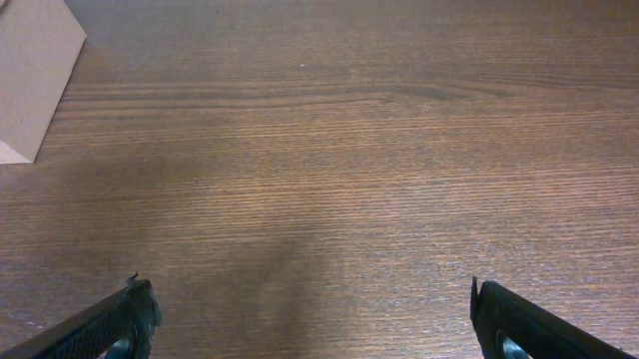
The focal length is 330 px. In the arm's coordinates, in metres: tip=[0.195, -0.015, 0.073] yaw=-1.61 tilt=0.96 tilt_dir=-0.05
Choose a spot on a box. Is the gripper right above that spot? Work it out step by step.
Box: pixel (43, 35)
Spot straight below the gripper: (314, 328)
Offset right in the image ≈ -0.196 m
Offset up in the image ≈ 0.187 m
Image right, in the arm's axes = (cos(yaw), sin(yaw)) = (cos(-1.61), sin(-1.61)) = (-0.039, -0.999)
Image up, in the arm's axes = (-sin(yaw), cos(yaw)) = (0.999, -0.039)
Move = offset right × image right + offset up × image up = -0.196 × (-0.039, -0.999) + 0.187 × (0.999, -0.039) = (0.194, 0.189) m
New position = tip + move = (0.195, -0.015) + (0.194, 0.189) = (0.389, 0.174) m
Length of the move = √(0.194² + 0.189²) = 0.271 m
Lined up (within 0.02 m)? 0.271 ≥ 0.02, so no
